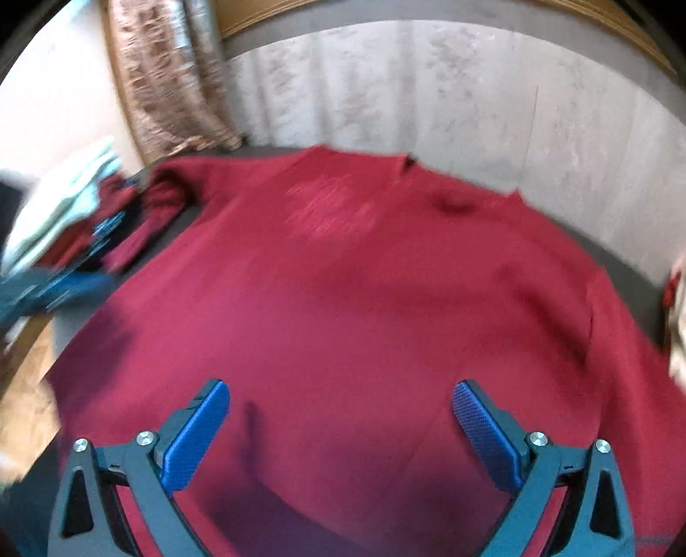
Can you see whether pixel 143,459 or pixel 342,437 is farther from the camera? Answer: pixel 342,437
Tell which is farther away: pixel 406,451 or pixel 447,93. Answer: pixel 447,93
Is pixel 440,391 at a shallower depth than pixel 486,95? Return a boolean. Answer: True
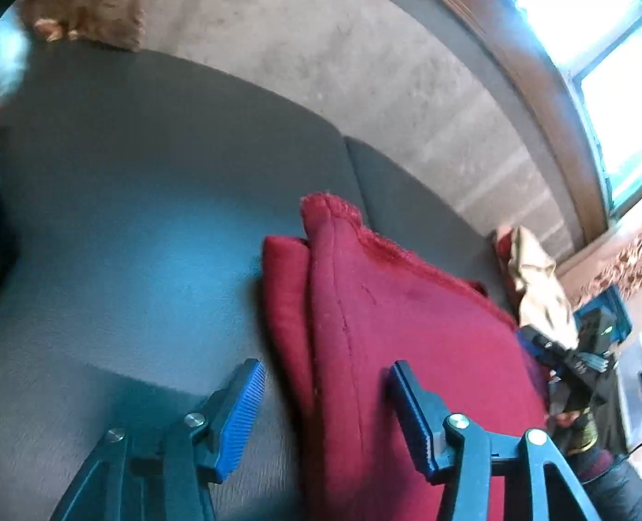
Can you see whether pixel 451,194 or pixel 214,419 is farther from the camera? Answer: pixel 451,194
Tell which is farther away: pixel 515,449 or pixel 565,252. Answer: pixel 565,252
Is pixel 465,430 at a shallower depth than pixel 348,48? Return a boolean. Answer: True
